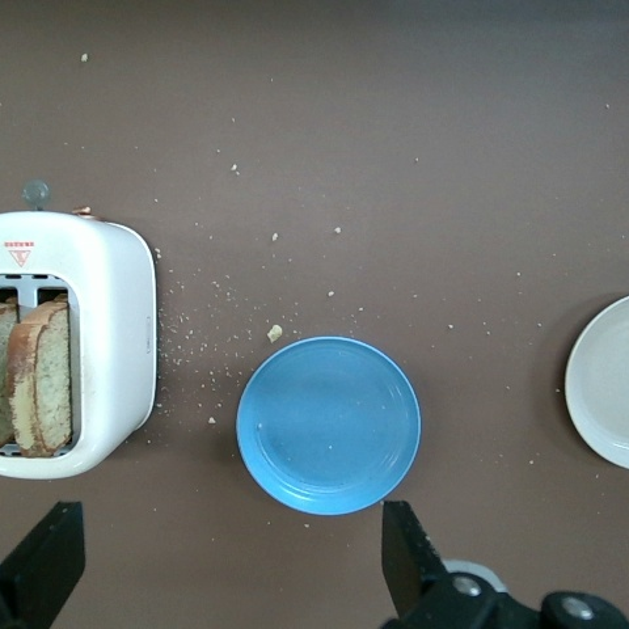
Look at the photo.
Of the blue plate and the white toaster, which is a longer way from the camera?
The blue plate
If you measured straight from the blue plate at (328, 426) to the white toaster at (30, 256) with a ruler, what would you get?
347 millimeters
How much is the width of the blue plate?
196 millimeters
